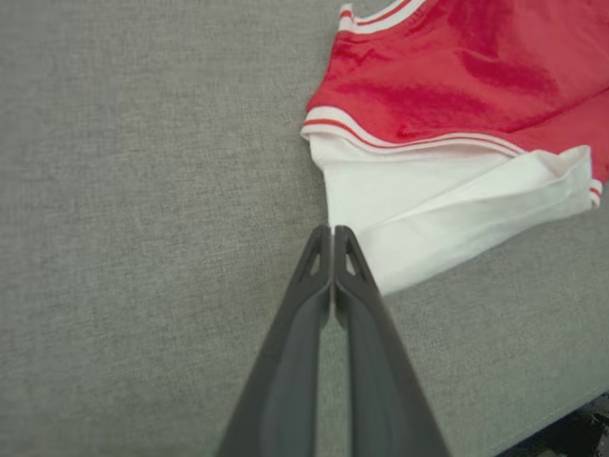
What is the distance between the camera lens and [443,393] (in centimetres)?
14.9

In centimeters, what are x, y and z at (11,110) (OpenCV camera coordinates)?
(-13.6, -5.5, 14.4)

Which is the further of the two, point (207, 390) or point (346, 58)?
point (346, 58)

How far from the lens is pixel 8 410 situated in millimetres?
119

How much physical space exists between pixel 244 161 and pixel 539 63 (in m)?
0.201

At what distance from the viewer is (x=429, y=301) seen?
0.155 meters

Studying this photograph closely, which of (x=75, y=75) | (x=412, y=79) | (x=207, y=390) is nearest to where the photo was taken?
(x=207, y=390)

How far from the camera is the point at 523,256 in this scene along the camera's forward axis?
0.560 feet

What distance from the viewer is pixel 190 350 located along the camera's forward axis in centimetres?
13.3

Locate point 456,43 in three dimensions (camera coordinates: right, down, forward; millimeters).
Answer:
(100, -122, 192)

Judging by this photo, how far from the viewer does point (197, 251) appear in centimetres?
14.1

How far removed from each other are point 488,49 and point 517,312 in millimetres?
166

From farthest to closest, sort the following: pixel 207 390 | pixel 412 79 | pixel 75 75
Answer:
1. pixel 412 79
2. pixel 75 75
3. pixel 207 390

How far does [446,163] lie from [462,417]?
131 millimetres

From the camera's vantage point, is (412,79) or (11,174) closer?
(11,174)

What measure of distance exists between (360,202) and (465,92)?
104 mm

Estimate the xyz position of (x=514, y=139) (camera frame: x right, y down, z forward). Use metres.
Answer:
(0.126, -0.053, 0.176)

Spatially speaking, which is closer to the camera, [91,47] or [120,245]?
[120,245]

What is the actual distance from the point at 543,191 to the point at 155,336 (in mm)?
185

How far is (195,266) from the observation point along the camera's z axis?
140 mm

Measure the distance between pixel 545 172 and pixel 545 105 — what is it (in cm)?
7.9

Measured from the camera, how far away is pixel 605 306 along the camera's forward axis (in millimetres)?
177

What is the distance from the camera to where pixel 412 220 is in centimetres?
13.6
